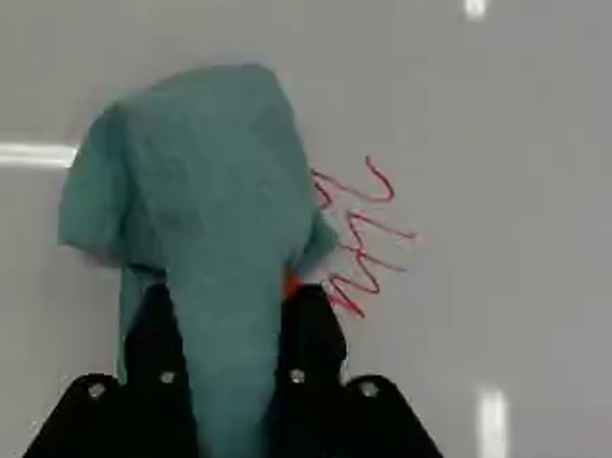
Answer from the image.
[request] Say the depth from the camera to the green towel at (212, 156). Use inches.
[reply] I'd estimate 7 in.
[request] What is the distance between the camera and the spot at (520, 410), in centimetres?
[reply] Estimated at 22 cm.
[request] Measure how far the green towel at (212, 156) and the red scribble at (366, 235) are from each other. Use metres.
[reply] Roughly 0.08 m in a straight line.
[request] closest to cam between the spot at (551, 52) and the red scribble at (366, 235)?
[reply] The red scribble at (366, 235), it seems.
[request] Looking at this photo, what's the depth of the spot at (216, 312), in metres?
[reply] Roughly 0.14 m.
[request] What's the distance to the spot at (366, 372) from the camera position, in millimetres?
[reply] 207 mm.
